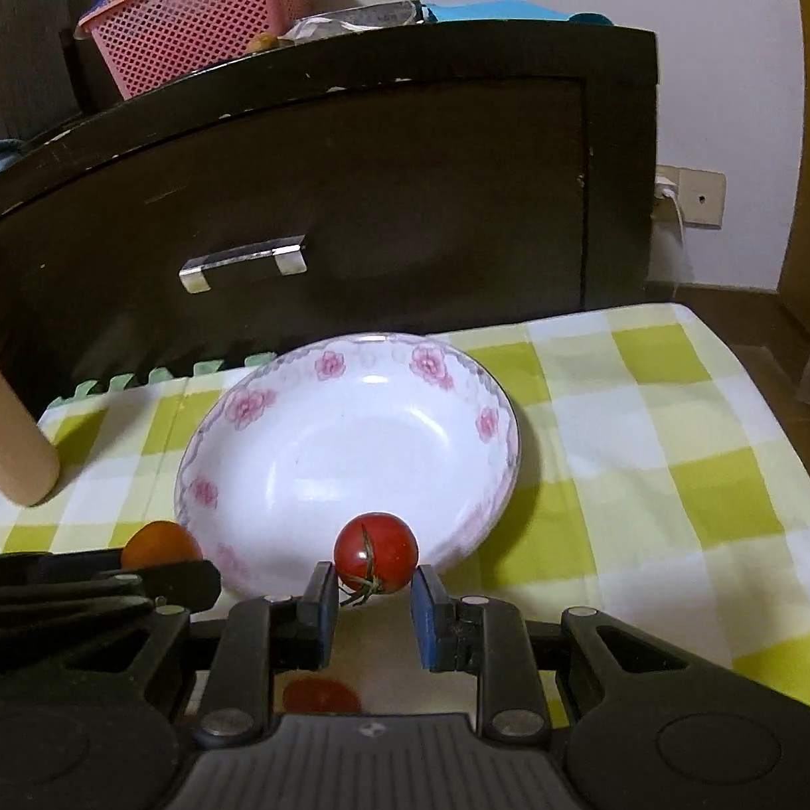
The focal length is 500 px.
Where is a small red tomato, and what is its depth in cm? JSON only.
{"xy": [376, 550], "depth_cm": 14.0}
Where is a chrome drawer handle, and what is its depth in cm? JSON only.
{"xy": [254, 261], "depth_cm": 29.5}
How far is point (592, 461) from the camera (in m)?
0.247
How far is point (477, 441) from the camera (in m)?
0.256
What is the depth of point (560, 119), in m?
0.220
